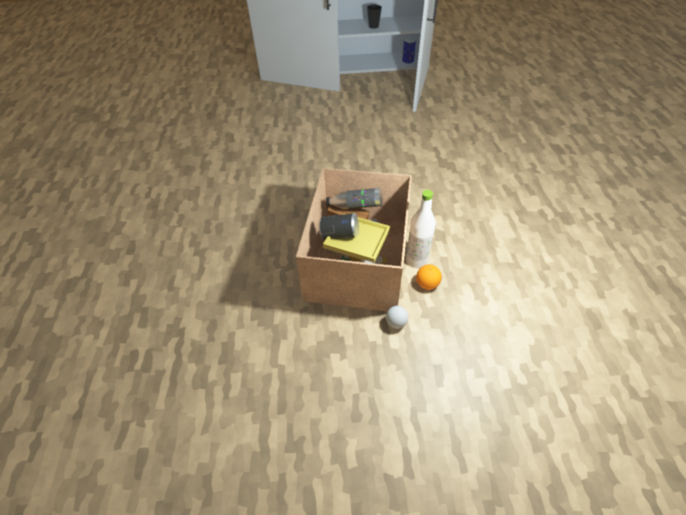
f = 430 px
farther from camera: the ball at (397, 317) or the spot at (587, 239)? It would be the spot at (587, 239).
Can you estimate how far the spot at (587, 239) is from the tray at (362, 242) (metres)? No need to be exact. Somewhere around 0.8 m.
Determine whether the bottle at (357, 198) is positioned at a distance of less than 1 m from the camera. no
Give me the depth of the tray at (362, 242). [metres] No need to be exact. Roughly 1.3 m.
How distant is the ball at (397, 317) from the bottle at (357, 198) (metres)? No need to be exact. It's about 0.4 m.
